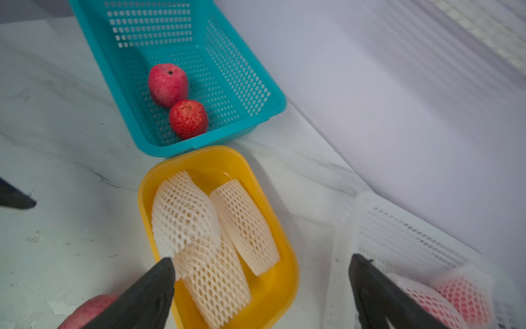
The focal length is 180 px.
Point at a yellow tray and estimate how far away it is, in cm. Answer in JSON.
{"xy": [214, 165], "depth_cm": 34.3}
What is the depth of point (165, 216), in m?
0.235
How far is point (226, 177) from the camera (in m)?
0.353
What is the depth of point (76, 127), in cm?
31.5
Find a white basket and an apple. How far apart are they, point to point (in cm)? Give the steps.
White basket: pixel (409, 248), depth ≈ 37.5 cm
Apple: pixel (167, 77), depth ≈ 33.3 cm
Offset across the image ≈ 56.5 cm
Depth offset = 37.5 − 33.3 = 4.2 cm
Straight-line distance = √(offset across the image² + depth offset²) = √(56.5² + 4.2²) = 56.7 cm
